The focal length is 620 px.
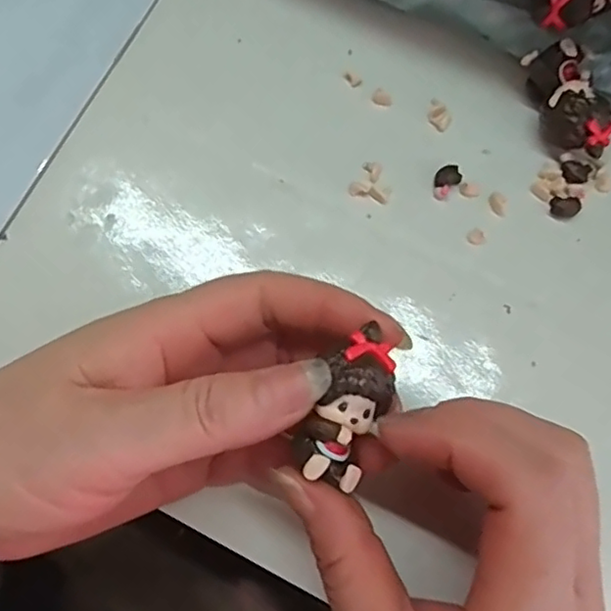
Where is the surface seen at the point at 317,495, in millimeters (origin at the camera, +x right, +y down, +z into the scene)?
(3, 53, 173)

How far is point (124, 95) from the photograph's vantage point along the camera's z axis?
26.2cm

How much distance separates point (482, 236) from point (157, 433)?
15.0 centimetres

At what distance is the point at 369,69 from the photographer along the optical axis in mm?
264

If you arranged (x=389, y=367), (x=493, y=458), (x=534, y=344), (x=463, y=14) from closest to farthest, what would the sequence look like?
(x=493, y=458) < (x=389, y=367) < (x=534, y=344) < (x=463, y=14)

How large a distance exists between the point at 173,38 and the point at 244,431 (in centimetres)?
18.6

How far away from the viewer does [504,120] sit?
0.256m

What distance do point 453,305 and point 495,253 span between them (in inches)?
1.08

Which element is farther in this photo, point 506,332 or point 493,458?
point 506,332

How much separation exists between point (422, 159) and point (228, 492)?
151mm

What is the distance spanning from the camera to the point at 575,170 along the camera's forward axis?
24.6 cm

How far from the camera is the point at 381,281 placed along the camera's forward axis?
24.2 centimetres

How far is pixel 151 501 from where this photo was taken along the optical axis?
0.687 ft

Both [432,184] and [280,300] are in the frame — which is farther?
[432,184]

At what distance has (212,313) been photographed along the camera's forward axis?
0.185 meters

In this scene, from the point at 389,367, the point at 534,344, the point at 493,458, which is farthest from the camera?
the point at 534,344

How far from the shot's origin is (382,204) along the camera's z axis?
25.0 centimetres

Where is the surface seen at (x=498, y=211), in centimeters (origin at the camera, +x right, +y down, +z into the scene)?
(7.7, -3.8, 24.7)

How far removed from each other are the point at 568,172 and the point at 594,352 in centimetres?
7.2

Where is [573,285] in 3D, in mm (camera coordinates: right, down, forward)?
(105, -8, 241)

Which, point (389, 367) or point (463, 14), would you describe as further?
point (463, 14)

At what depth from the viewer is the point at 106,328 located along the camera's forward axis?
7.15 inches

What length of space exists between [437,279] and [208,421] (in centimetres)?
11.7
